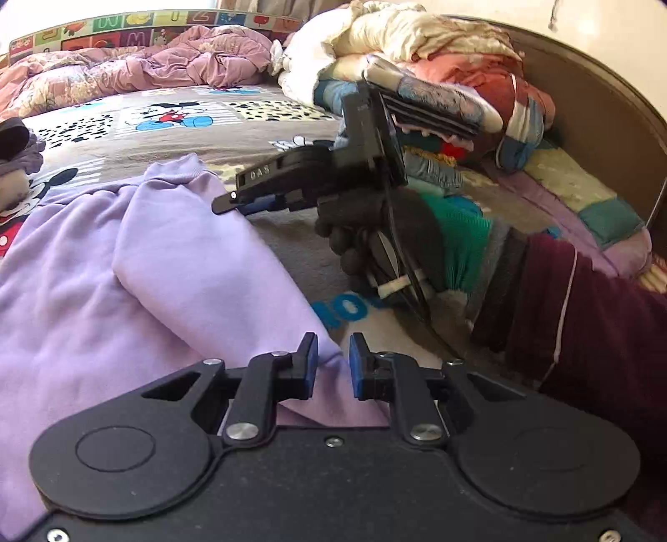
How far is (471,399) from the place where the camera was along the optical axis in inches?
2.75

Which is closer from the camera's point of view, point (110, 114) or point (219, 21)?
point (110, 114)

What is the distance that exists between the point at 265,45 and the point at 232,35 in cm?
17.3

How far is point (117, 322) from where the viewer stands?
0.510ft

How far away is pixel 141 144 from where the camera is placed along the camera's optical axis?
0.394 meters

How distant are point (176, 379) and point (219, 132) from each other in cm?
46.4

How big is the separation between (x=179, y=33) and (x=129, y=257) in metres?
1.690

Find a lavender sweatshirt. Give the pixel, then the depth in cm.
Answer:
(124, 271), 16.3 cm

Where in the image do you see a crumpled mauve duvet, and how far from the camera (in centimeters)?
[146, 67], 92.5 centimeters

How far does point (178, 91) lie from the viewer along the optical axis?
76.1 centimetres

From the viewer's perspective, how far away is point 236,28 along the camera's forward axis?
1.081 metres

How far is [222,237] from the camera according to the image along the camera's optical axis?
7.97 inches

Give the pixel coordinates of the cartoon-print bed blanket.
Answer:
(249, 138)

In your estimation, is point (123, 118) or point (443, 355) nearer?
point (443, 355)

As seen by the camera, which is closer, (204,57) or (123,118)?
(123,118)

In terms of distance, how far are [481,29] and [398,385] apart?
858mm

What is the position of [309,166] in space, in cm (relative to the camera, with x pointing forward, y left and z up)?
(18.3, 1.5, 6.2)

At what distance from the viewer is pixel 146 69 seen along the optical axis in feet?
3.040

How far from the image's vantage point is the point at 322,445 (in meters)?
0.057

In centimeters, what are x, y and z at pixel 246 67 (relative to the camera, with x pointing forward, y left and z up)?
(106.3, 37.1, 83.6)
